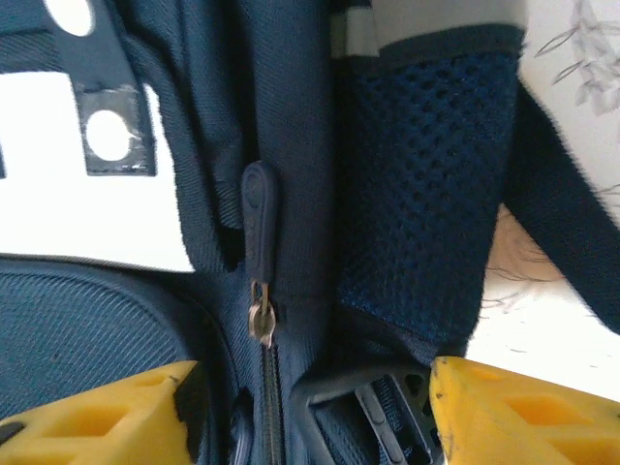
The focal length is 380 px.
What direction, left or right, puts the gripper in line with the black buckle at (378, 412)? For the black buckle at (378, 412), it's right.
In the camera on the hand, the black buckle at (378, 412) is how much up or down from the gripper center line? Round it. Around 0.01 metres down, I think.
